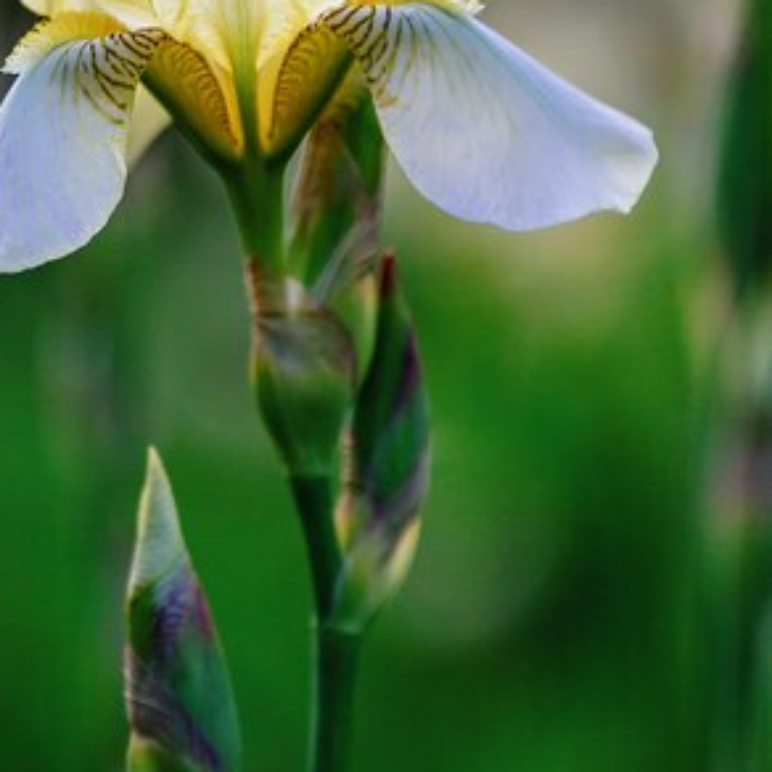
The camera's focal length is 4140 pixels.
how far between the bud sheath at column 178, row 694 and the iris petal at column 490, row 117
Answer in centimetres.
~7.5 cm

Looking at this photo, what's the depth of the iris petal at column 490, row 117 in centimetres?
The depth is 47.7 cm.

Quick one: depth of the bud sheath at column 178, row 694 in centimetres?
It's 47.3 cm away.

